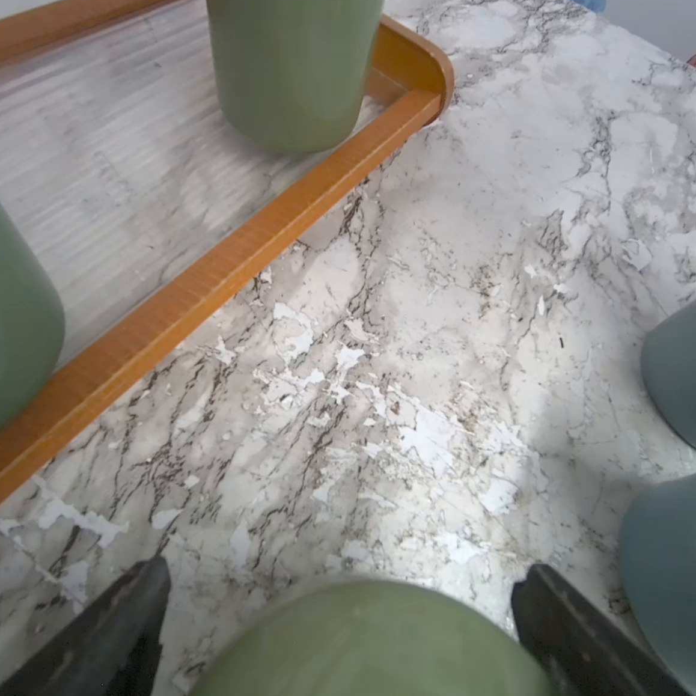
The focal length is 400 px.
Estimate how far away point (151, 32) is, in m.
0.26
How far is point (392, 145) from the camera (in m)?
0.22
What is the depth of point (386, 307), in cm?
20.3
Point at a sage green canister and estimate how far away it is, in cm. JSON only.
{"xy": [293, 32], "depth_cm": 14.6}
